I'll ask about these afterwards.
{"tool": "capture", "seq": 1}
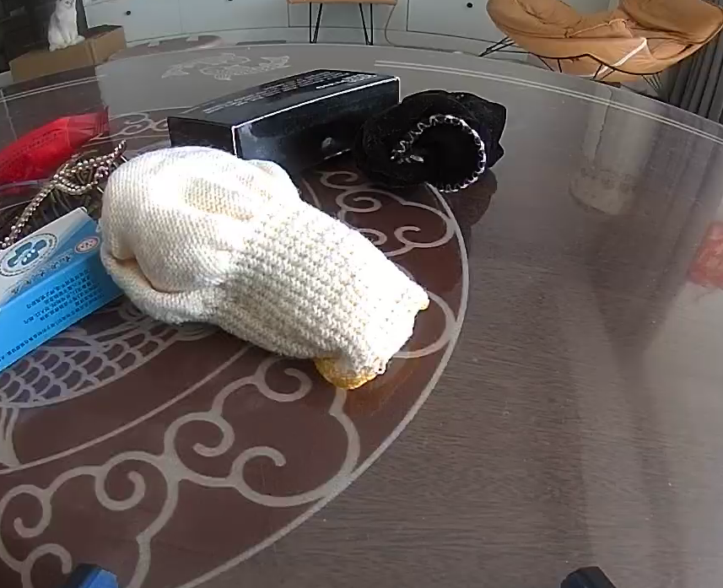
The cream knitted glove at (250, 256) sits five inches from the camera.
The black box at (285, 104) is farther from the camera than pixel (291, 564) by four inches.
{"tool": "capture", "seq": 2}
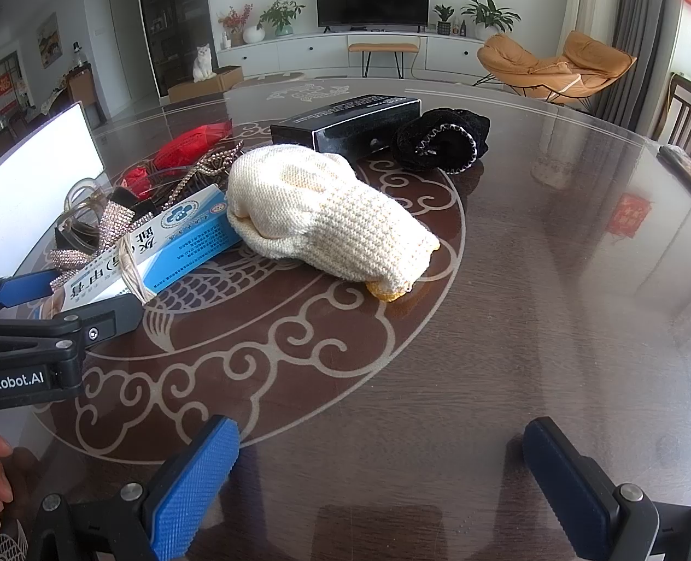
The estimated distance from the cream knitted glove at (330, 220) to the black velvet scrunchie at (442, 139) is four inches.
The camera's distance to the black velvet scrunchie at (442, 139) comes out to seven inches.
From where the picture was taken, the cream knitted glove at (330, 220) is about five inches away.
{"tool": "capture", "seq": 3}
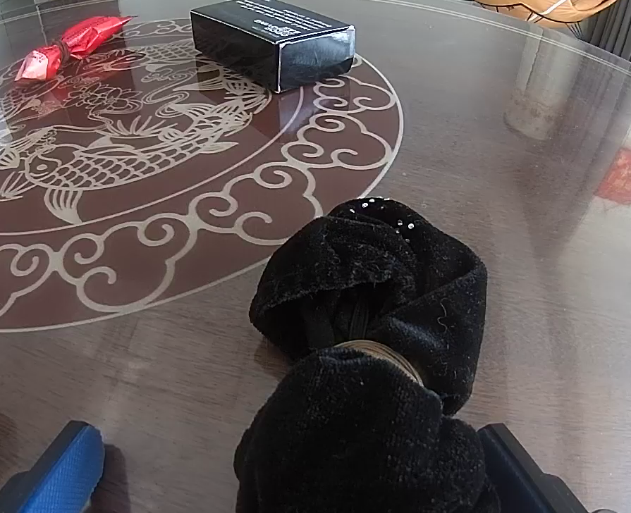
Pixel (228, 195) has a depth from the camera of seven inches.
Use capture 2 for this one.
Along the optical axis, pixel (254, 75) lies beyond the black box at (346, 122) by ninety inches.
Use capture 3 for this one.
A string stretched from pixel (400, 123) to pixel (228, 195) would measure four inches.
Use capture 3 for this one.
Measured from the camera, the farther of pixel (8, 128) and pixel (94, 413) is pixel (8, 128).
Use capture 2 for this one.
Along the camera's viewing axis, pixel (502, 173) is nine inches out.
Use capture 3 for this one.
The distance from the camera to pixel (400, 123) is nine inches.
